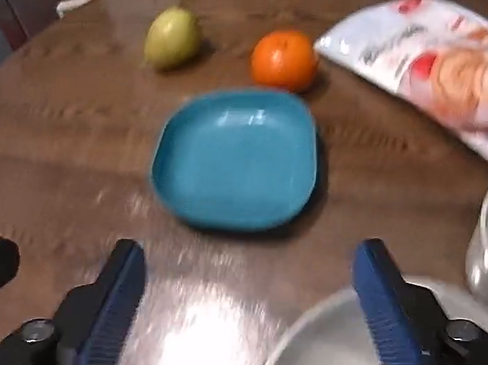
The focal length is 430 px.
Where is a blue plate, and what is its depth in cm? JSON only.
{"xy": [234, 163], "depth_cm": 35.3}
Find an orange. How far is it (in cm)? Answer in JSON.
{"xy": [284, 59], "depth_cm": 36.9}
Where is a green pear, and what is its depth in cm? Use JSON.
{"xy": [172, 40], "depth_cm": 42.1}
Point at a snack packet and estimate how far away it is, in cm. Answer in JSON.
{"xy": [431, 53], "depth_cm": 34.8}
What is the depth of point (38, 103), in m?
0.458
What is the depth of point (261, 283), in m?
0.285
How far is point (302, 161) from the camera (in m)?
0.334
